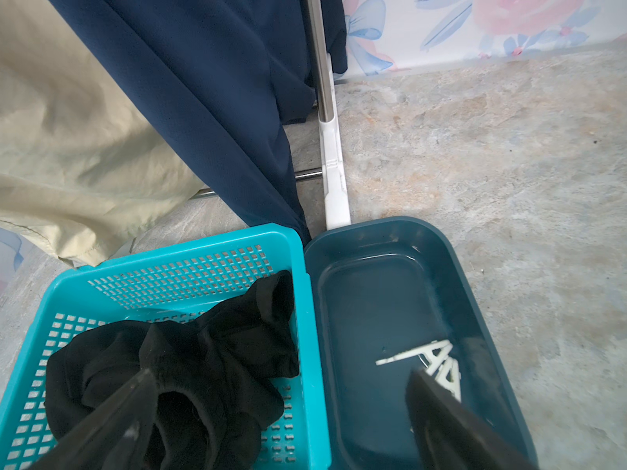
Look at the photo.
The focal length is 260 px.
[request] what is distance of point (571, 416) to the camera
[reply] In camera coordinates, point (571, 416) has a depth of 265 mm.
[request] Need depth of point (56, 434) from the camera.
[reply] Point (56, 434) appears at a camera distance of 247 mm.
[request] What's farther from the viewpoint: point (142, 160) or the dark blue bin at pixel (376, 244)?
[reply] Of point (142, 160) and the dark blue bin at pixel (376, 244), the more distant from the viewpoint is the dark blue bin at pixel (376, 244).
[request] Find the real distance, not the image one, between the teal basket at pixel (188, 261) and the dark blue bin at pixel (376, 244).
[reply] Straight-line distance, the teal basket at pixel (188, 261) to the dark blue bin at pixel (376, 244): 237 mm.
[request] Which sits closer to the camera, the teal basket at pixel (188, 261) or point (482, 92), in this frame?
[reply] Measured from the camera, the closer of the teal basket at pixel (188, 261) and point (482, 92) is the teal basket at pixel (188, 261).
